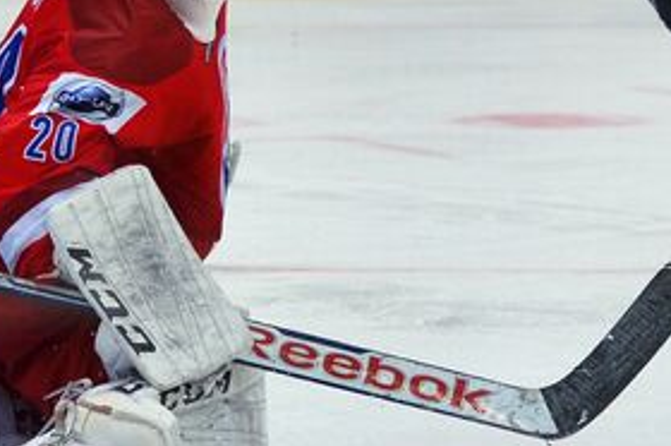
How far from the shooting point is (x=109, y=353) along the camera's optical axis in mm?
7394

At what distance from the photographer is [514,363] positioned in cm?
960

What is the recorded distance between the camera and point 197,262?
731cm

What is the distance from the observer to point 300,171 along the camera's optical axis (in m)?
13.9

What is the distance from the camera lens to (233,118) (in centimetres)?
1565

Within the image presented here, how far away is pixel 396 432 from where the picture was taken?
28.4ft

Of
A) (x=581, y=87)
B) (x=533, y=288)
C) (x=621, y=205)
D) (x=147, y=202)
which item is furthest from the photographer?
(x=581, y=87)

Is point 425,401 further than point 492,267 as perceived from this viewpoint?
No

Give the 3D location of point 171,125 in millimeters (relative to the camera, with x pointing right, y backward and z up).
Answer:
(-197, -7535, 117)

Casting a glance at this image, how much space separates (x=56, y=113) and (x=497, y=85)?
9852mm

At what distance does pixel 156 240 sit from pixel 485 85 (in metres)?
9.98

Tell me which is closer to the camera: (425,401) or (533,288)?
(425,401)

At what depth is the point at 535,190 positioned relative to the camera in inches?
528

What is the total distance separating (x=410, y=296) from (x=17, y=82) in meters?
3.13

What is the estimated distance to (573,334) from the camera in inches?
398

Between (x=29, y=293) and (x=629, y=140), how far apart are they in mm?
7659

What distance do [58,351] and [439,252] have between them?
3.94 meters

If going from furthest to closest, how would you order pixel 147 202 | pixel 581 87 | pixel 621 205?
pixel 581 87
pixel 621 205
pixel 147 202

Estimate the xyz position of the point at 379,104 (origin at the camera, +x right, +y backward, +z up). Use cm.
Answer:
(12, -1631, 31)

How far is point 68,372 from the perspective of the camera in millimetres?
7747

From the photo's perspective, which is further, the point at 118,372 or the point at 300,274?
the point at 300,274

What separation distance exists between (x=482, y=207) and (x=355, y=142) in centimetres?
203

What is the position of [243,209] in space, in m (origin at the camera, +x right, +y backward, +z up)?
(-0.19, -12.78, 0.03)
